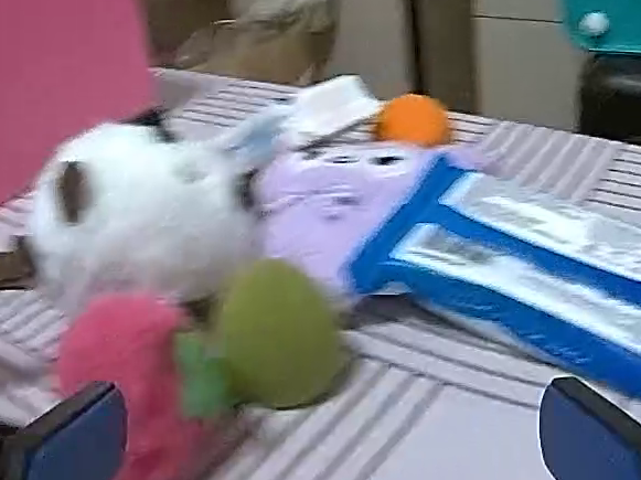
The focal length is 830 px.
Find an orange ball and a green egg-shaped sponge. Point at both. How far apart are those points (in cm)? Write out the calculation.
Orange ball: at (406, 119), depth: about 35.2 cm
Green egg-shaped sponge: at (277, 333), depth: about 24.1 cm
Difference across the image: about 9.0 cm
Depth difference = 35.2 - 24.1 = 11.1 cm
Distance = sqrt(difference across the image^2 + depth difference^2) = sqrt(9.0^2 + 11.1^2) = 14.3 cm
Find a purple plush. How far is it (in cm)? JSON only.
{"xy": [327, 199], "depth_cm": 30.2}
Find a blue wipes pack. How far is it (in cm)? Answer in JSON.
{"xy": [620, 304], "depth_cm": 25.4}
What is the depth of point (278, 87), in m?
0.509
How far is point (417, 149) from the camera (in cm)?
33.6
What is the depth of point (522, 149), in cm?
40.3
